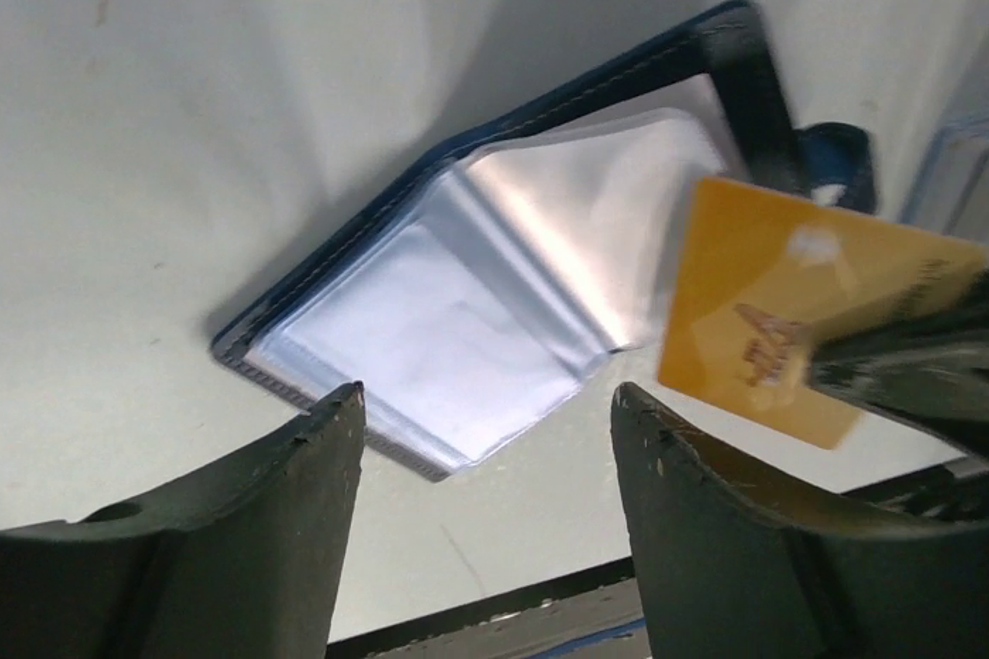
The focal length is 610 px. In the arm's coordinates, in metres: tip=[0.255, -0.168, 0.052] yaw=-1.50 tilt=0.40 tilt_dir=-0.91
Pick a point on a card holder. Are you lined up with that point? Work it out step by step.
Card holder: pixel (497, 263)
Going straight down, the gripper lands at: (439, 303)
Gap right in the picture ≈ 0.017 m
Gap up in the picture ≈ 0.013 m
Picture right, in the arm's axes = (cos(yaw), sin(yaw)) = (cos(-1.50), sin(-1.50)) = (0.071, -0.997)
Picture up, in the arm's axes = (-sin(yaw), cos(yaw)) = (0.997, 0.071)
Move = gap right × picture right + gap up × picture up = 0.017 × (0.071, -0.997) + 0.013 × (0.997, 0.071) = (0.014, -0.016) m
Goal = tip + move = (0.255, -0.168) + (0.014, -0.016) = (0.269, -0.184) m
Length of the move = √(0.014² + (-0.016)²) = 0.021 m
Lined up (within 0.02 m)? 0.021 ≥ 0.02, so no
